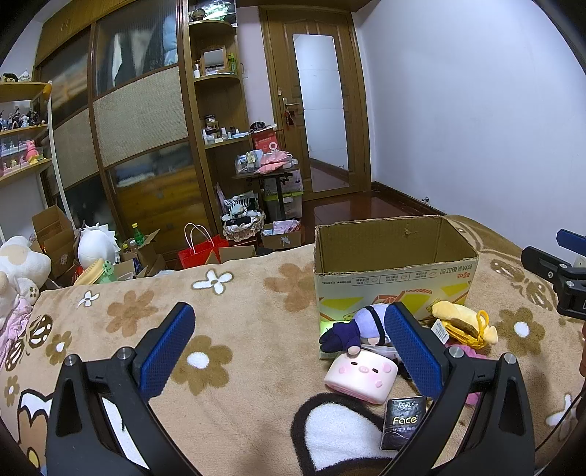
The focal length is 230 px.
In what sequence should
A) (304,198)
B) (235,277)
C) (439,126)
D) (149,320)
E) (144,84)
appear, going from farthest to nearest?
(304,198) → (439,126) → (144,84) → (235,277) → (149,320)

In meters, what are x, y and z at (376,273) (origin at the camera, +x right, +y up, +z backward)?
(0.104, -0.041, -0.257)

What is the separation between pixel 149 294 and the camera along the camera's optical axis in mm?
449

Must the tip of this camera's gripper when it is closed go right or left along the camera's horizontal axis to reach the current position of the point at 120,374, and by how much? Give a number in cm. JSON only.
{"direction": "left", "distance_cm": 5.5}

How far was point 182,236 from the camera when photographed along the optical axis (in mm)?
1432

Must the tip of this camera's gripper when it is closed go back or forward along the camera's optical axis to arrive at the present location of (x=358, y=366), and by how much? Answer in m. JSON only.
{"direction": "forward", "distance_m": 0.080}

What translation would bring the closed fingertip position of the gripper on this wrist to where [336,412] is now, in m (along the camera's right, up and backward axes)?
(0.055, -0.170, -0.074)

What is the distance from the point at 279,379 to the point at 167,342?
23.7cm

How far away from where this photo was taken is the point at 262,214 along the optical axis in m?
1.46

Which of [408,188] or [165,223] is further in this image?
[408,188]

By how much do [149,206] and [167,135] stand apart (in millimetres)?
500

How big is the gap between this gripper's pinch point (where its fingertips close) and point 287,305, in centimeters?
26.6

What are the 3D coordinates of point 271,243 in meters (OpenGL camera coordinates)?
(-0.107, -0.026, -1.361)

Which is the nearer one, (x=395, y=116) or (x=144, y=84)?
(x=144, y=84)

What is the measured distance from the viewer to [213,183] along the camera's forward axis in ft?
4.43

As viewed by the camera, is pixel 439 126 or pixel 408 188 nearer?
pixel 439 126

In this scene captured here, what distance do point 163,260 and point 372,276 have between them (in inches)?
52.04

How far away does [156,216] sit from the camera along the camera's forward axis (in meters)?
1.35

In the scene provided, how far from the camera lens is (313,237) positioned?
1.52 m

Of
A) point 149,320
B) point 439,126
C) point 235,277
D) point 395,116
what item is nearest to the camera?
point 149,320

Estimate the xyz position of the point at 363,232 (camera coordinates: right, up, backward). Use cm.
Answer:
(13.1, 1.2, -38.6)

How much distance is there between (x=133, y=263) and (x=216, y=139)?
0.82m

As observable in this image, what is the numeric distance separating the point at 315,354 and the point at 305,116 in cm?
203.0

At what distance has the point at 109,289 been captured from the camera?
468 mm

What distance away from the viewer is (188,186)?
4.324ft

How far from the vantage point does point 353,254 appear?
1.346 ft

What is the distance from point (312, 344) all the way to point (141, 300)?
0.40 meters
